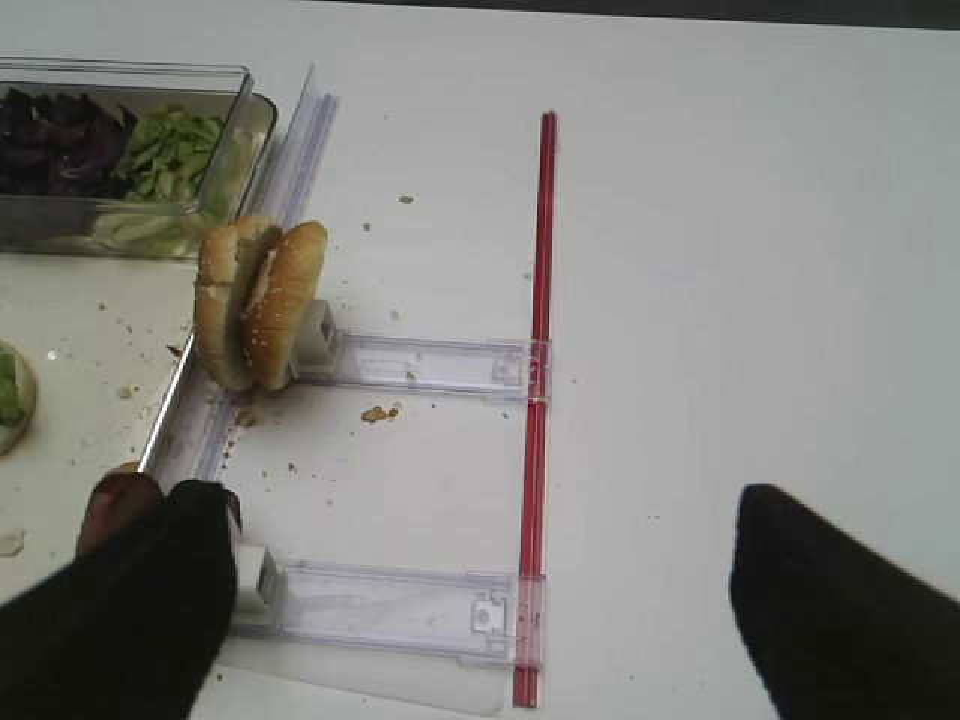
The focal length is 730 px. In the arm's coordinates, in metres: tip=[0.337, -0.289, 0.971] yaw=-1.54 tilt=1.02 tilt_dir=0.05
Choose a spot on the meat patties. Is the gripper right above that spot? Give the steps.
Meat patties: pixel (113, 503)
Going straight down, the gripper lands: below the picture
Offset right in the picture ≈ -0.152 m
Offset up in the picture ≈ 0.079 m
Picture right, in the arm's axes = (cos(yaw), sin(yaw)) = (cos(-1.54), sin(-1.54)) = (0.031, -1.000)
Picture up, in the arm's axes = (-sin(yaw), cos(yaw)) = (1.000, 0.031)
Move = offset right · picture right + offset up · picture up = -0.152 · (0.031, -1.000) + 0.079 · (1.000, 0.031) = (0.074, 0.154) m
Goal = tip + move = (0.337, -0.289) + (0.074, 0.154) = (0.411, -0.135) m
Distance to move = √(0.074² + 0.154²) = 0.171 m
Lined up (within 0.02 m)? 0.171 ≥ 0.02, so no
